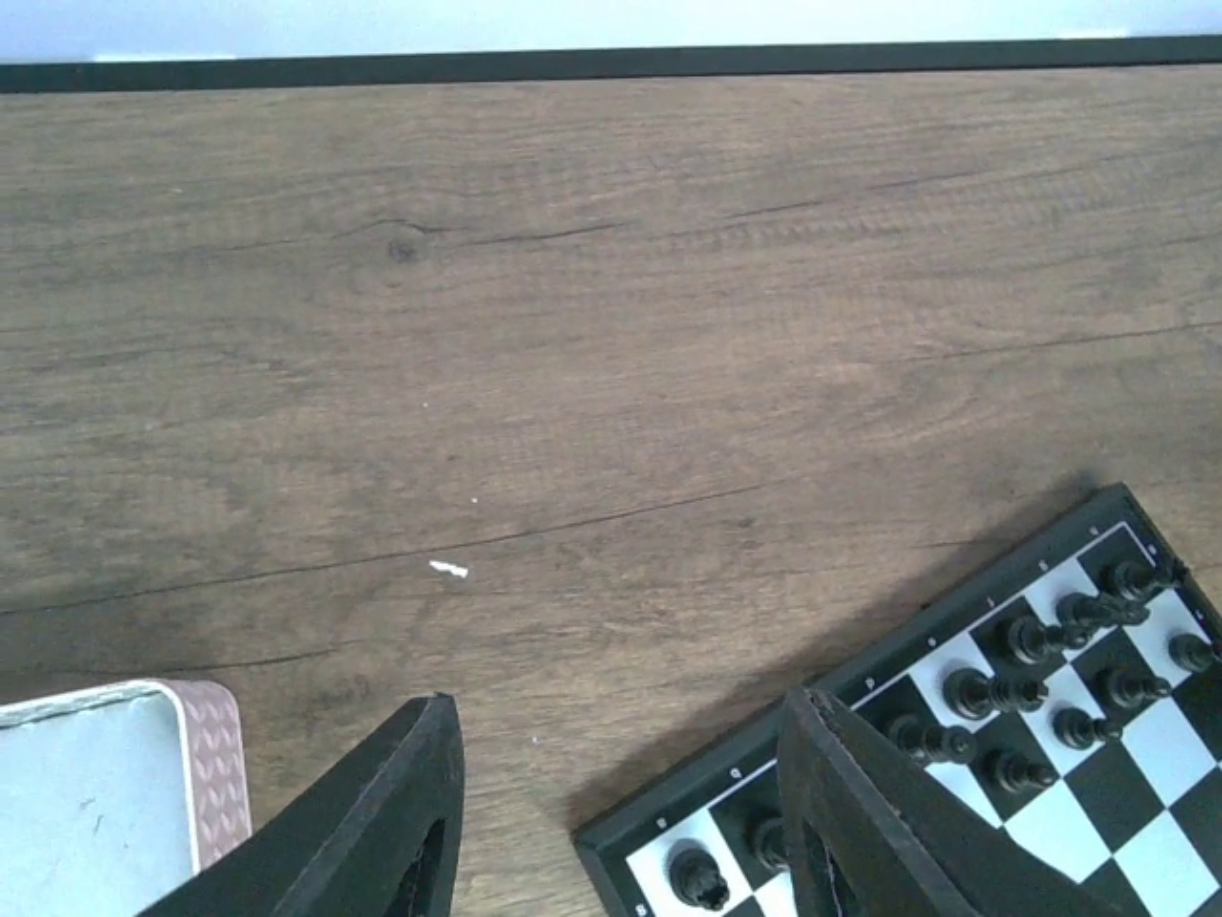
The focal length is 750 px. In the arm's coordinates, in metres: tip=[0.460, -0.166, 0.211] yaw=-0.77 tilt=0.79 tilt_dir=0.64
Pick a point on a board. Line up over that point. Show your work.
Board: pixel (1121, 812)
Where the gripper would land: (544, 734)
Offset right in the picture ≈ 0.220 m
Offset up in the picture ≈ -0.032 m
Picture right, in the arm's axes = (cos(yaw), sin(yaw)) = (cos(-0.77), sin(-0.77)) = (0.718, -0.696)
Picture up, in the arm's axes = (-sin(yaw), cos(yaw)) = (0.696, 0.718)
Move = offset right × picture right + offset up × picture up = 0.220 × (0.718, -0.696) + (-0.032) × (0.696, 0.718) = (0.136, -0.176) m
Goal = tip + move = (0.460, -0.166) + (0.136, -0.176) = (0.596, -0.342) m
Length of the move = √(0.136² + (-0.176)²) = 0.222 m
Lined up to begin with (within 0.02 m)? 0.222 ≥ 0.02, so no
